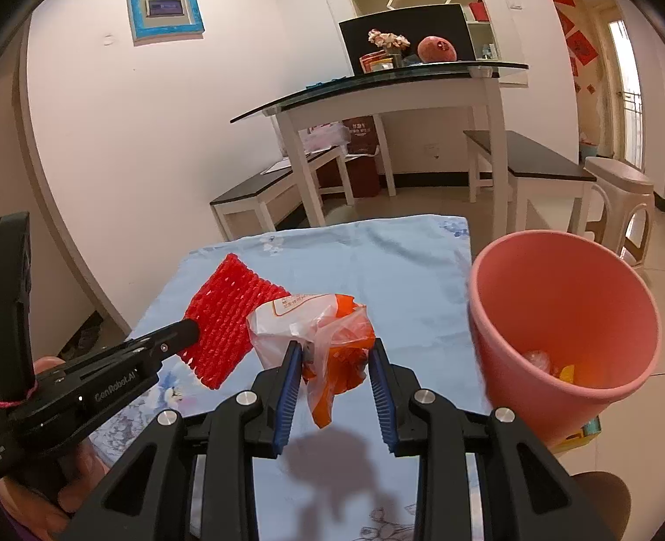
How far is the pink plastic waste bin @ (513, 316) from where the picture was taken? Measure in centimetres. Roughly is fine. The camera is 28 cm from the pink plastic waste bin @ (513, 316).
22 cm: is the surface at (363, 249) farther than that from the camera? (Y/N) Y
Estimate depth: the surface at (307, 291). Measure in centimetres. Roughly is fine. About 34 cm.
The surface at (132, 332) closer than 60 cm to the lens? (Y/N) Y
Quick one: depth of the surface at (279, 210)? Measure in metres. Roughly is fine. Close to 1.64 m.
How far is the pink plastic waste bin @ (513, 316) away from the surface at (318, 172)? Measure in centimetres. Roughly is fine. Roughly 181 cm.
